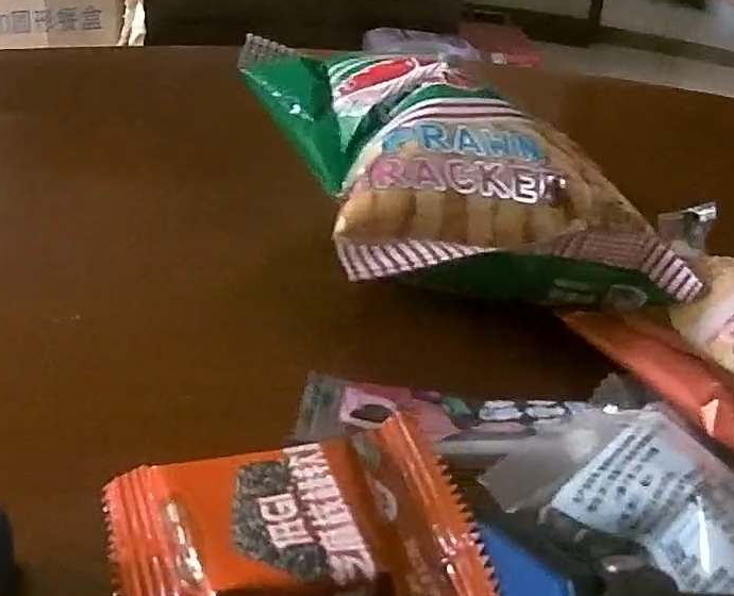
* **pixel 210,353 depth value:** 208 mm
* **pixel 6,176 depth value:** 279 mm
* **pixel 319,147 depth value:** 241 mm
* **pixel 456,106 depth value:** 202 mm
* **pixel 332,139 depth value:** 238 mm
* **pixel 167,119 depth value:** 331 mm
